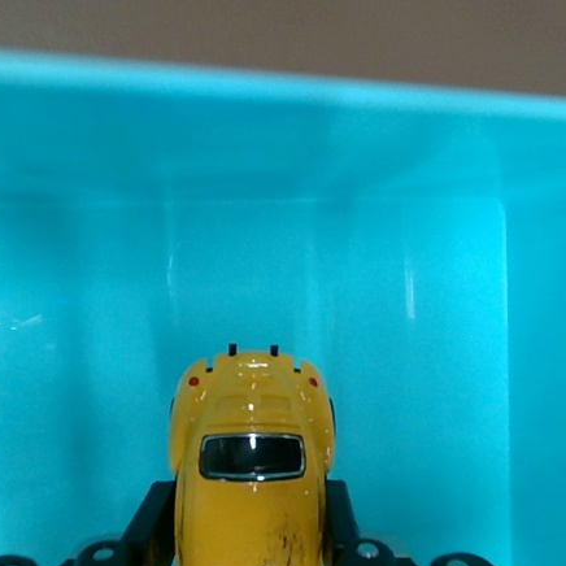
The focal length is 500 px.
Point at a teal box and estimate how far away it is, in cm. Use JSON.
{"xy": [81, 226], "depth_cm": 18.9}
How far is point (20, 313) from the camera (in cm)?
18.4
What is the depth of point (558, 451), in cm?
24.6
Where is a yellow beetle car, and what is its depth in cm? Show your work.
Position in the image: (253, 435)
Edge pixels: (177, 484), (323, 484)
Apparent span = 323 - 177 = 146 px
True span ~ 4.0 cm
Depth = focal length * true span / apparent span = 500 * 4.0 / 146 = 13.7 cm
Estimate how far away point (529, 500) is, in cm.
26.3
